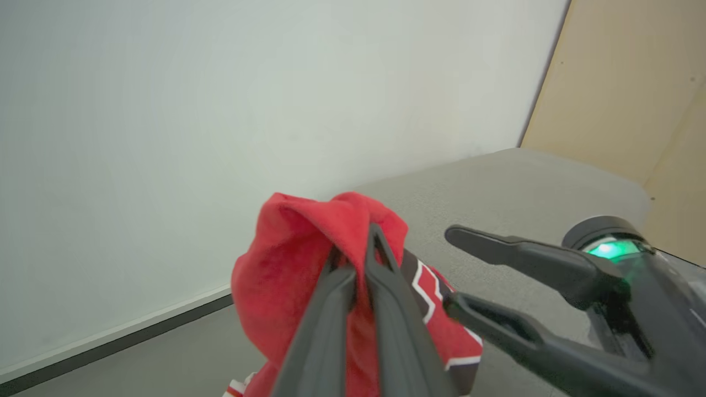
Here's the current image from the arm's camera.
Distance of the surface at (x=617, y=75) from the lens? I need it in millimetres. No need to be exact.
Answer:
1158 millimeters.
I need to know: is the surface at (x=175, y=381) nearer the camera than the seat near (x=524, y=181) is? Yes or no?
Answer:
Yes.
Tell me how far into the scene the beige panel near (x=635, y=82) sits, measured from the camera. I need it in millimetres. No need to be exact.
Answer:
1110 millimeters.
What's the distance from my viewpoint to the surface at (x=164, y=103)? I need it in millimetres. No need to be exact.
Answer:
468 millimeters.
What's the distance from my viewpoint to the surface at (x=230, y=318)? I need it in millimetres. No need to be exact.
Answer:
715 millimeters.
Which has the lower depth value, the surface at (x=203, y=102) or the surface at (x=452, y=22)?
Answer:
The surface at (x=203, y=102).
